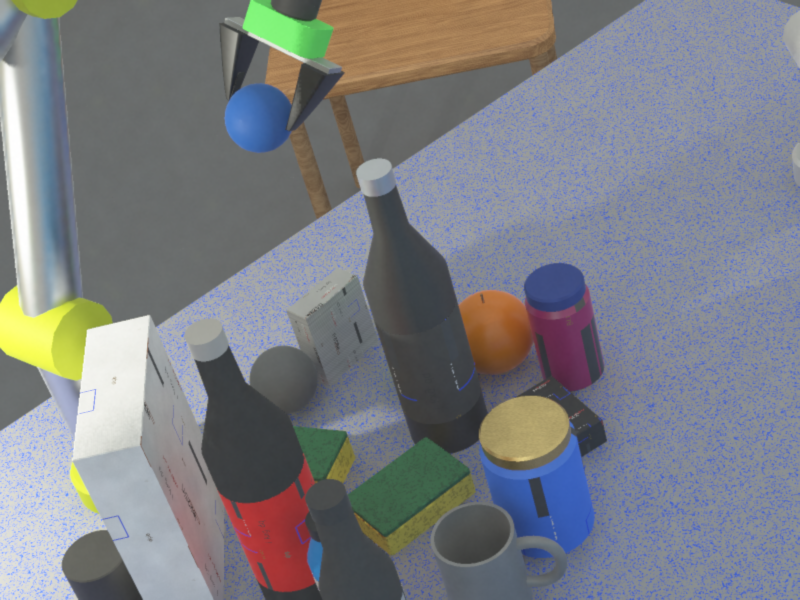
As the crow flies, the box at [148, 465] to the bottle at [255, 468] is 0.09 m.
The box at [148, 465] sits 1.27 m from the camera.
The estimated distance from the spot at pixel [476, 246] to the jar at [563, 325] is 0.28 m.
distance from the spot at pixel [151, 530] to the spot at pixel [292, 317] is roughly 0.31 m
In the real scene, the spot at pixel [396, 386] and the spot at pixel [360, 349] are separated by 0.16 m, point to point.
